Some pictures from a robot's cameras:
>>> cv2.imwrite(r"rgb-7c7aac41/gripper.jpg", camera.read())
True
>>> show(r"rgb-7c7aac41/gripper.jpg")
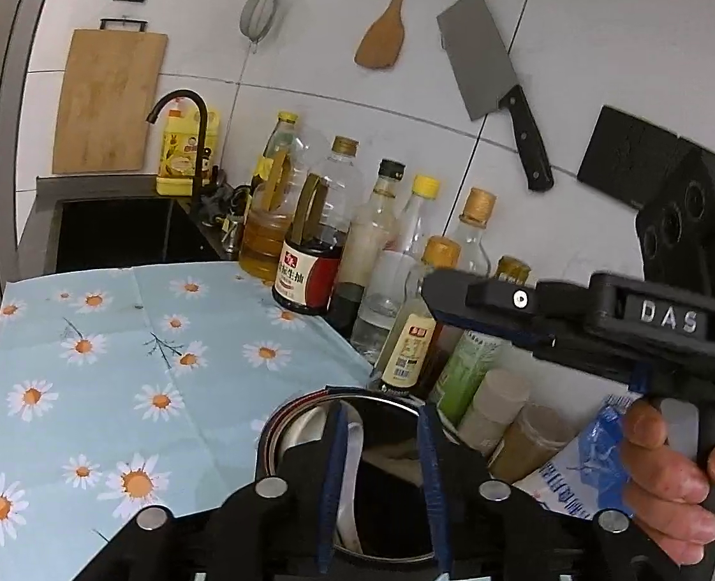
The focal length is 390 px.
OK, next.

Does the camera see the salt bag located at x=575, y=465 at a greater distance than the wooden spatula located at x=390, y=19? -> No
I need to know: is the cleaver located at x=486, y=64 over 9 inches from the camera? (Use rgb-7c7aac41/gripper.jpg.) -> Yes
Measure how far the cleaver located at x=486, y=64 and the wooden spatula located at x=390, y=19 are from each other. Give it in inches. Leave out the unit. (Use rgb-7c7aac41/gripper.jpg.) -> 8.5
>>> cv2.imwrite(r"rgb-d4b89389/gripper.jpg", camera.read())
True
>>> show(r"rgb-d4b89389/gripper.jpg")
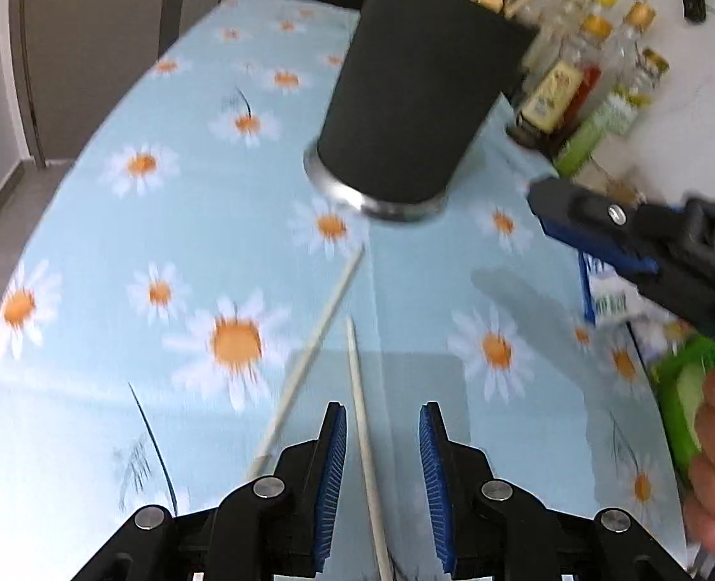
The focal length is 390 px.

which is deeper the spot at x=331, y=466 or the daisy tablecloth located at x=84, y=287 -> daisy tablecloth located at x=84, y=287
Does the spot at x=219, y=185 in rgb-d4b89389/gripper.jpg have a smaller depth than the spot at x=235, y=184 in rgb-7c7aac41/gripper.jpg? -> Yes
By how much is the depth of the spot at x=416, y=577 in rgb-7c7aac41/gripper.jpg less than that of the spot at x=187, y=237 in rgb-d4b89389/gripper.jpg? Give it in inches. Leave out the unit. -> 4.0
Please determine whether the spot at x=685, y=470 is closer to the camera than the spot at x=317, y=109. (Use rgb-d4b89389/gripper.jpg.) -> Yes
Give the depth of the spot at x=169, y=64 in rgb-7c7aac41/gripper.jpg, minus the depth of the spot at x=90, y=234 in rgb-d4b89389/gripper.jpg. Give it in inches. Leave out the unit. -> 23.8
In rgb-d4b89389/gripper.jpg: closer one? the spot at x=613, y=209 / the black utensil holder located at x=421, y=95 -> spot at x=613, y=209
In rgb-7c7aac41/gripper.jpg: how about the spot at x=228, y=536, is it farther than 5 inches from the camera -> No
